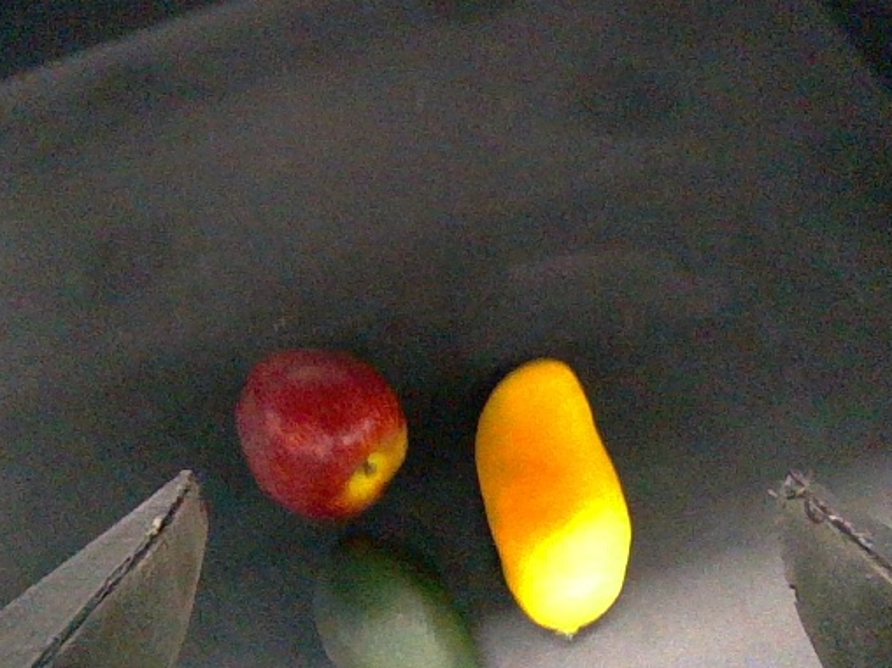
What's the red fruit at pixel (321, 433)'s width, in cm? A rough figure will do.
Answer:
7
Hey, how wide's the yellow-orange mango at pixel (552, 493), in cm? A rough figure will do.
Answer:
5
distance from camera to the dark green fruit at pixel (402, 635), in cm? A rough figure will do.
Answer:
26
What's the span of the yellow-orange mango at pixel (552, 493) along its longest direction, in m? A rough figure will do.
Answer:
0.10
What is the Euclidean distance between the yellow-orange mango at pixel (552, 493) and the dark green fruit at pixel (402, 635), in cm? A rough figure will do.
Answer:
8
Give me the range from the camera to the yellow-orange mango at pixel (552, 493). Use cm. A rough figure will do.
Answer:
26
